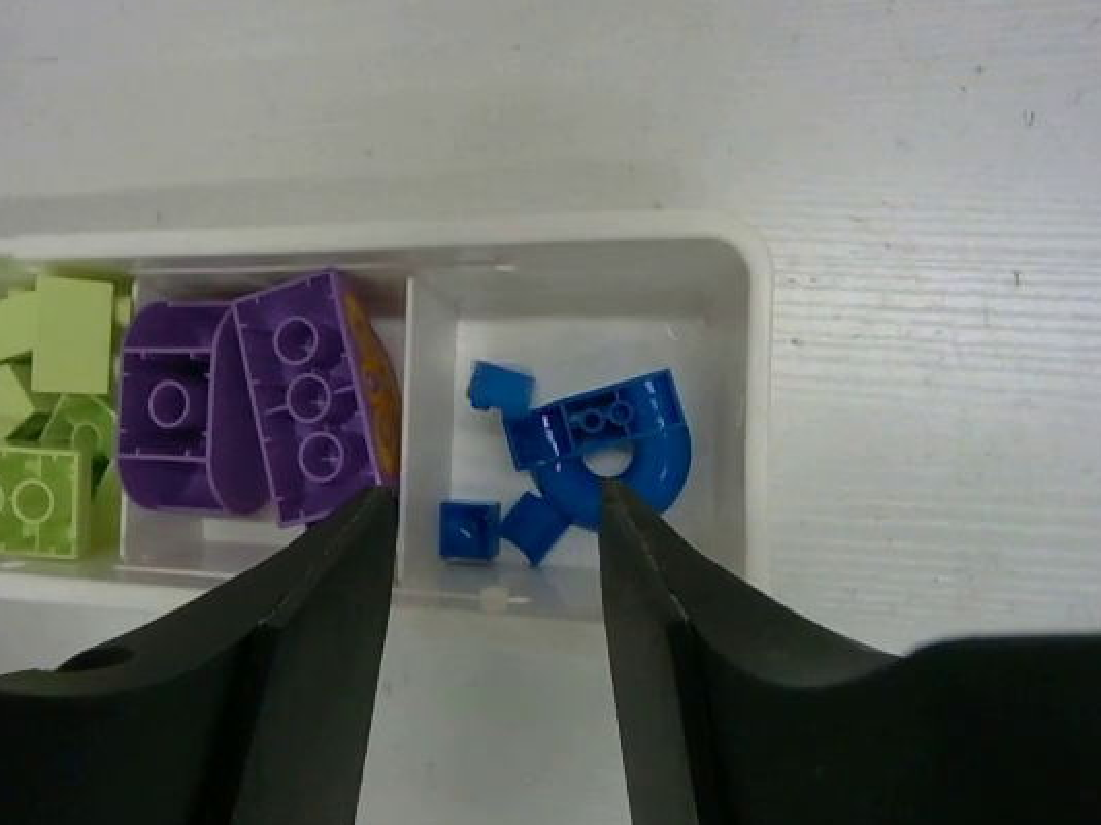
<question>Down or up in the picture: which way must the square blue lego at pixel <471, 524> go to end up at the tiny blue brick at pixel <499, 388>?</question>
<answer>up</answer>
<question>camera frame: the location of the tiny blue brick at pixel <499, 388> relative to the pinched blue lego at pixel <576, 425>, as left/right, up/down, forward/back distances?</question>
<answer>2.1 centimetres to the left, 1.0 centimetres up, 1.7 centimetres forward</answer>
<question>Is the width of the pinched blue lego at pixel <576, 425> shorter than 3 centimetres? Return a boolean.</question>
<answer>true</answer>
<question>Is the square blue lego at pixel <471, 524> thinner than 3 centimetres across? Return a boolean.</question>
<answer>true</answer>
